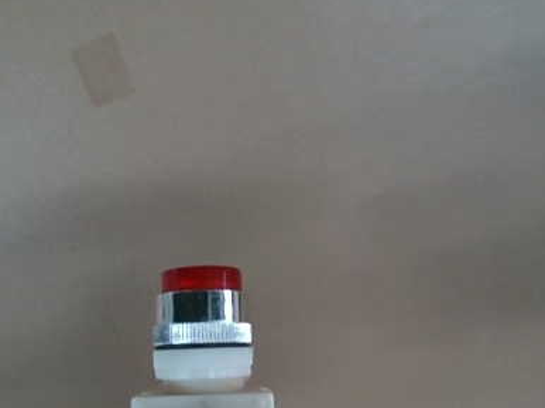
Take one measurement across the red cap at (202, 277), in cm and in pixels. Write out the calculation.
Real span ≈ 2.2 cm
Endpoints: (161, 279), (240, 277)
Span in the image = sqrt((240 - 161)^2 + (279 - 277)^2) = 79 px
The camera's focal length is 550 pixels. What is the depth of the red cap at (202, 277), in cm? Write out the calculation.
Depth = focal length * real span / span in the image = 550 * 2.2 / 79 = 15.3 cm
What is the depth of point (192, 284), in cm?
15.0
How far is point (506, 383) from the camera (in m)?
0.29
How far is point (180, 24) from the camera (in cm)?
25.5
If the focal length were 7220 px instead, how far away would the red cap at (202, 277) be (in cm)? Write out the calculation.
Depth = focal length * real span / span in the image = 7220 * 2.2 / 79 = 201.1 cm
